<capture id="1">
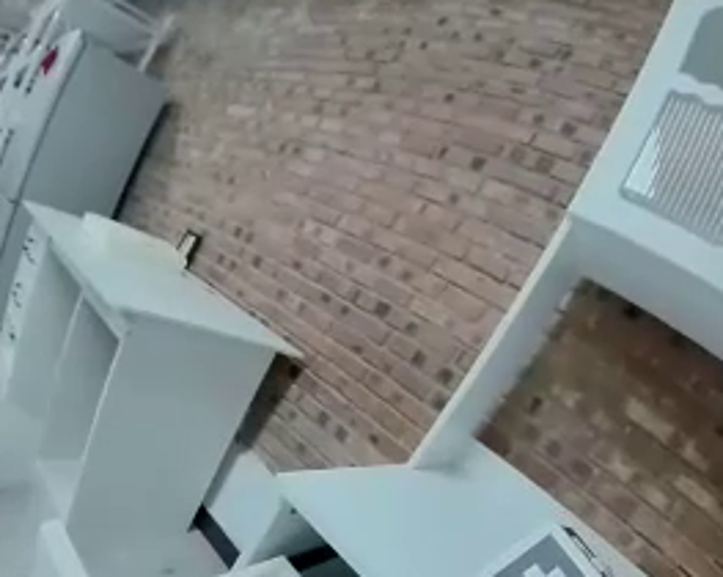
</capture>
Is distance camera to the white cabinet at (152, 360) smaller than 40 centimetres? no
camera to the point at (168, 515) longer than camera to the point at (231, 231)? no
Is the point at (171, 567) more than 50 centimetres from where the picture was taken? yes
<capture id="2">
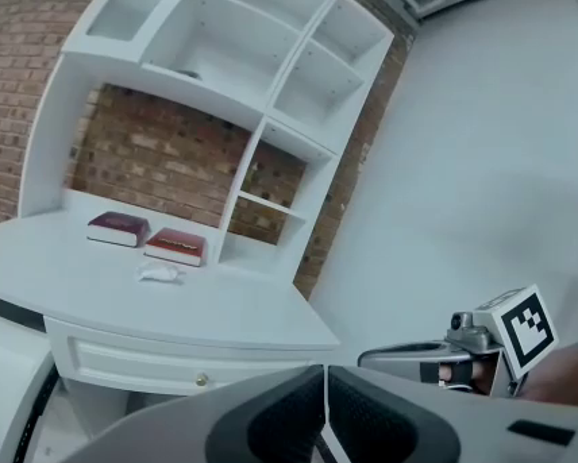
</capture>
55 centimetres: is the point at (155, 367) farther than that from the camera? no
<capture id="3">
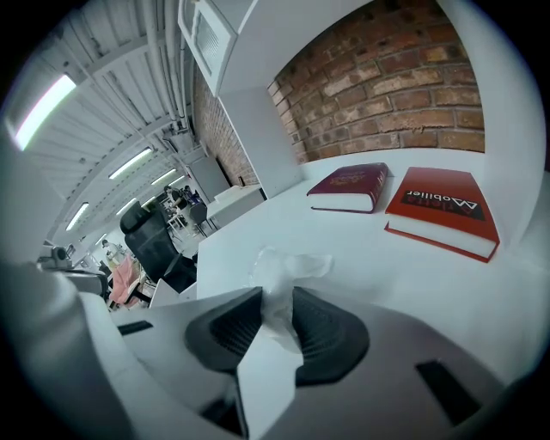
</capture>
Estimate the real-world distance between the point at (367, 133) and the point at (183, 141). around 428.8 centimetres
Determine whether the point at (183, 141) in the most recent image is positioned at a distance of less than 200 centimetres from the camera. no
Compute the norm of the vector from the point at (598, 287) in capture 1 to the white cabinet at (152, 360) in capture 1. around 101.4 centimetres
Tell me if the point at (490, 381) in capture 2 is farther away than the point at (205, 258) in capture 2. no
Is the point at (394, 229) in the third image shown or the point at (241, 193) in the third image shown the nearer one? the point at (394, 229) in the third image shown
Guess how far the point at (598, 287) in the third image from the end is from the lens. around 92.3 centimetres
